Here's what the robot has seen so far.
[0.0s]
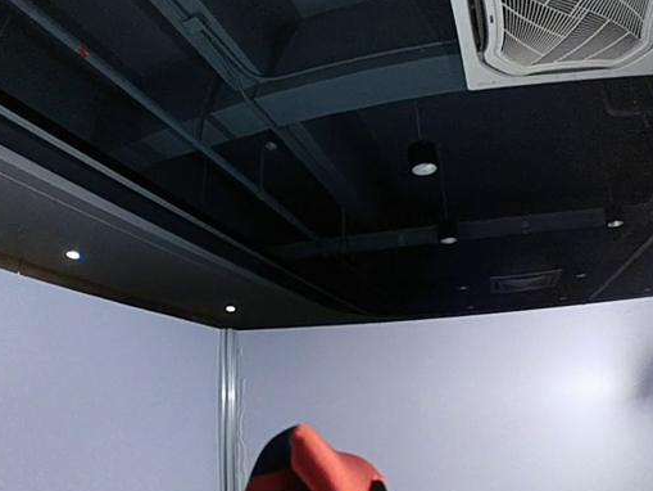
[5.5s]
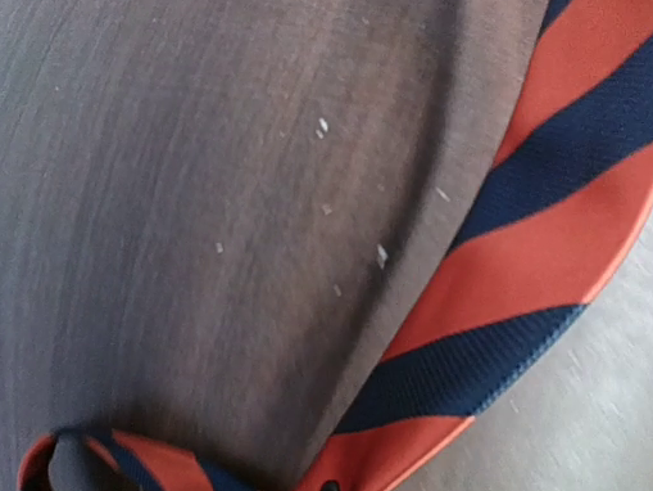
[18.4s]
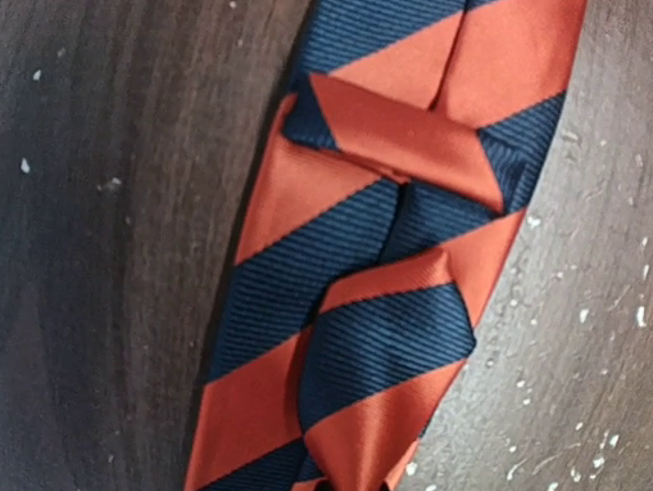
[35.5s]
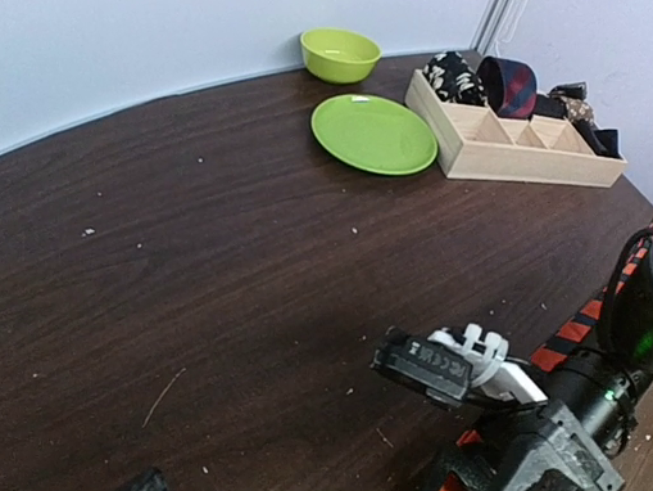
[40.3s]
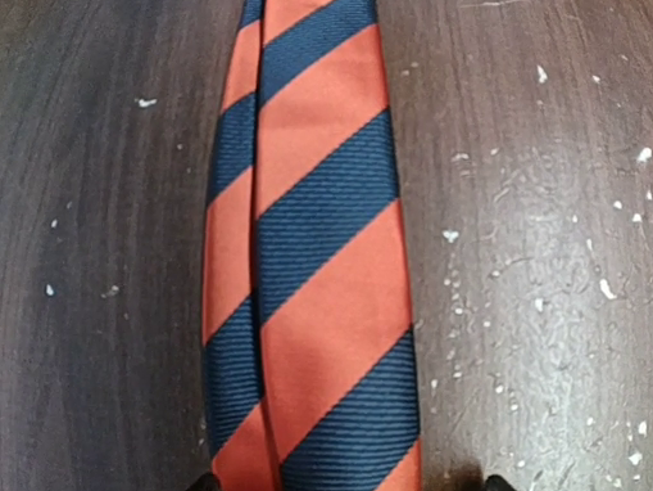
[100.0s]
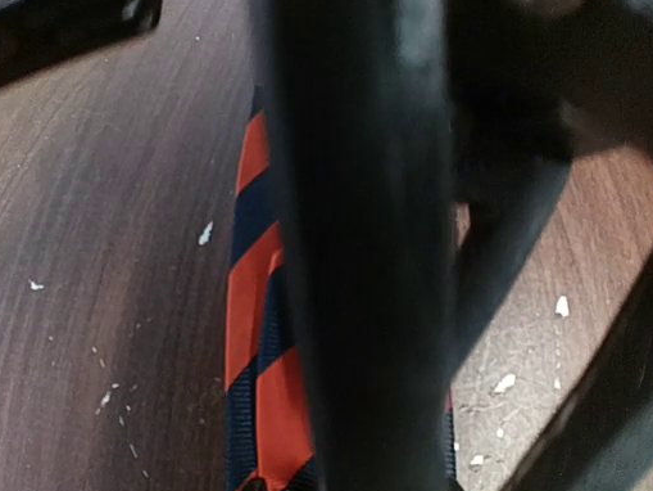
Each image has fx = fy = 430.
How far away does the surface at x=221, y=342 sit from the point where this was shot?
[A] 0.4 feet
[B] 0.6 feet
A
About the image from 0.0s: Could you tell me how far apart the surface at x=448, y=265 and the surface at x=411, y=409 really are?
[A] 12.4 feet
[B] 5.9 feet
A
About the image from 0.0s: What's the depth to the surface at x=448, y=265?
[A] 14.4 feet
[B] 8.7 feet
A
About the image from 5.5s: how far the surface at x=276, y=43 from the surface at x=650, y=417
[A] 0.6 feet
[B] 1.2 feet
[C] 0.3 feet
A
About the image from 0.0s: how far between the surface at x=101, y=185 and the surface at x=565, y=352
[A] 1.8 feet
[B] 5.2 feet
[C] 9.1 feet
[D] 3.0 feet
C
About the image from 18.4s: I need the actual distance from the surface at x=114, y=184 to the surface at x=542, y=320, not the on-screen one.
0.3 feet.
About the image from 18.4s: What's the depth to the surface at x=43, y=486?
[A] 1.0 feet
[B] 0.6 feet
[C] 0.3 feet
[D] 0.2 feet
C
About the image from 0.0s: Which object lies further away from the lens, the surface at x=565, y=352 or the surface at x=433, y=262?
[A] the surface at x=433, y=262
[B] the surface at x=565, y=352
A
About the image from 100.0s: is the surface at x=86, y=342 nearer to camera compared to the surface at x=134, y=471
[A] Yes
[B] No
B
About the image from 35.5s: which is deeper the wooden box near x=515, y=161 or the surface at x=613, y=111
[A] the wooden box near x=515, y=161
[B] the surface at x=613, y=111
B
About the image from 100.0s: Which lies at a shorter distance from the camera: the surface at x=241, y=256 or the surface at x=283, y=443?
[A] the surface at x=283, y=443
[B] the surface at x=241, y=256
A
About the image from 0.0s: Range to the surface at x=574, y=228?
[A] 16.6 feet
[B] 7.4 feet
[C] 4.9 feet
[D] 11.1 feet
D
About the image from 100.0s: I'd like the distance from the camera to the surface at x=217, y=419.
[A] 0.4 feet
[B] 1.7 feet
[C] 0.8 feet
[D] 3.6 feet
A
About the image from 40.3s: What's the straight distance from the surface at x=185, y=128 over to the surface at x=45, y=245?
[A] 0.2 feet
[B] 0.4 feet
A
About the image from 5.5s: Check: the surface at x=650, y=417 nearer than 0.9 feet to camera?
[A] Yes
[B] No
A
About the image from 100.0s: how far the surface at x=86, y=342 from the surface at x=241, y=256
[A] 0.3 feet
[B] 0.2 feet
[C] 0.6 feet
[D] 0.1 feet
B
